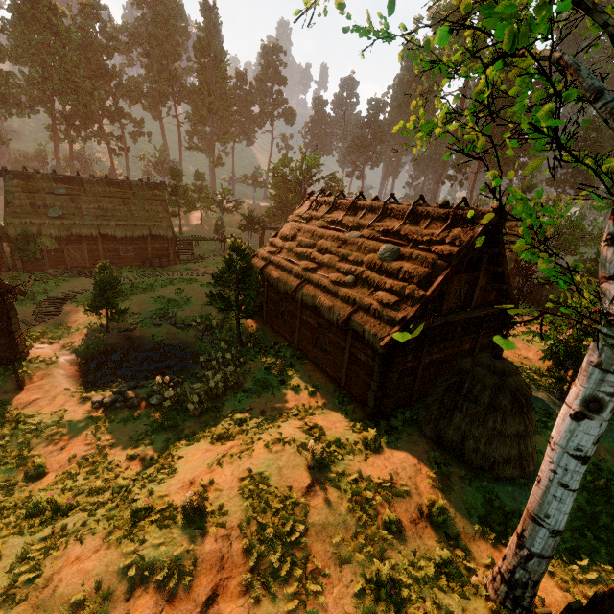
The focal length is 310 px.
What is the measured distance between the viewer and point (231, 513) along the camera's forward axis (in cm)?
694

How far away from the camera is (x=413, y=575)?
20.4 ft

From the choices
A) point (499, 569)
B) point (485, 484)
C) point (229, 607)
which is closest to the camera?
point (229, 607)

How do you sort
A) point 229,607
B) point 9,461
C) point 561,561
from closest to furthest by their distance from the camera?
point 229,607 → point 561,561 → point 9,461

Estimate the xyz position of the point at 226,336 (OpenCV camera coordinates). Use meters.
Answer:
(-4.56, 1.66, 17.47)

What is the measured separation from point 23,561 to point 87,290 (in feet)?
71.4

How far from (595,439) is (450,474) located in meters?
4.97

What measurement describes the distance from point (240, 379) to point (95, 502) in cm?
710

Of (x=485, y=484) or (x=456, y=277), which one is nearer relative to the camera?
(x=485, y=484)

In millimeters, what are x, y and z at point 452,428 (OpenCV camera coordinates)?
(4424, 3694, 9344)

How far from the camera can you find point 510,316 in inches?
576

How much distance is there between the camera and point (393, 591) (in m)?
5.70

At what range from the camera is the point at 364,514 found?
714 cm

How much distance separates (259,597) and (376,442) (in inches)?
208

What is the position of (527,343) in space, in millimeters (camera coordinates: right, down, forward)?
(14142, 2372, 19719)

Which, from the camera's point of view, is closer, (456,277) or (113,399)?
(456,277)

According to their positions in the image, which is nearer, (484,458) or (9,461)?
(484,458)

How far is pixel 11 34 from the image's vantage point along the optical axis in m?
39.3

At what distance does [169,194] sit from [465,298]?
130 ft

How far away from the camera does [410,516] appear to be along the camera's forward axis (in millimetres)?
7402

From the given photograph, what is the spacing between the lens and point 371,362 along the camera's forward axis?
38.5 ft

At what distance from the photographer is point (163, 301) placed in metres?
22.7

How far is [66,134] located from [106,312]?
46863mm
